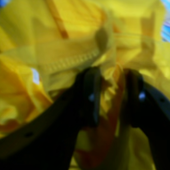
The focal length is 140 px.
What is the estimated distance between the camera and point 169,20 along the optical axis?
118 mm

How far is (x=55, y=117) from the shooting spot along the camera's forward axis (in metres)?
0.071

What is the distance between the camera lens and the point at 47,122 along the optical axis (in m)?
0.069

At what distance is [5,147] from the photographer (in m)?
0.054

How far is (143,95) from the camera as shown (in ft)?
0.264

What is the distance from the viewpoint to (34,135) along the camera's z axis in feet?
0.200

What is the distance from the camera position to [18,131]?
0.215 ft

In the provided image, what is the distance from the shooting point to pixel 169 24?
11.9 centimetres

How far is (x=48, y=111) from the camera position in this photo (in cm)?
7.8
